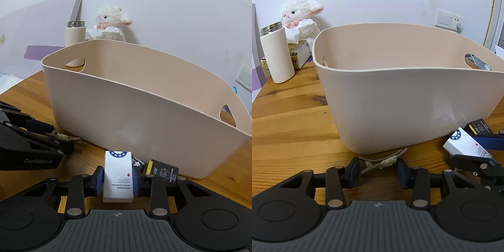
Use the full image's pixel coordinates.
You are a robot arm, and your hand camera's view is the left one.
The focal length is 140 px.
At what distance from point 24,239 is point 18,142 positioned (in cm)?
8.4

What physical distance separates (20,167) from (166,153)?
152 mm

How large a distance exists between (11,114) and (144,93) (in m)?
0.157

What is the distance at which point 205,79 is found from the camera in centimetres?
26.5

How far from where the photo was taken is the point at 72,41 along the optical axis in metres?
0.360

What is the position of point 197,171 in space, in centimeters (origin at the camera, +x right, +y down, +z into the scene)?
(9.8, 6.1, 17.3)

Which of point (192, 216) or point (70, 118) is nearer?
point (192, 216)

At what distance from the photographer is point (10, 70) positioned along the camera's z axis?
80.4 centimetres

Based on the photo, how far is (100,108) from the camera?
0.148m

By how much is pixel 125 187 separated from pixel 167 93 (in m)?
0.249

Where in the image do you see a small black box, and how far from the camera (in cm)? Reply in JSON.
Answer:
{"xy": [161, 171], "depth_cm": 16.6}

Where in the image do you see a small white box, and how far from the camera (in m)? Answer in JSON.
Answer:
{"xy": [118, 178], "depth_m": 0.128}

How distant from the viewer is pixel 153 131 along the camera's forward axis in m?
0.146

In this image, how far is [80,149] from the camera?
0.667 feet

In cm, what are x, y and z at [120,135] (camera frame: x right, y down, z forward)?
(-0.6, 1.1, 16.8)

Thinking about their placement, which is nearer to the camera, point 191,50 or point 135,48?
point 135,48

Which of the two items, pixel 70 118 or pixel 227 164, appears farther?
pixel 227 164

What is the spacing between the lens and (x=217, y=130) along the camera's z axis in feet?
0.389

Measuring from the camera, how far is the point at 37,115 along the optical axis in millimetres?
241
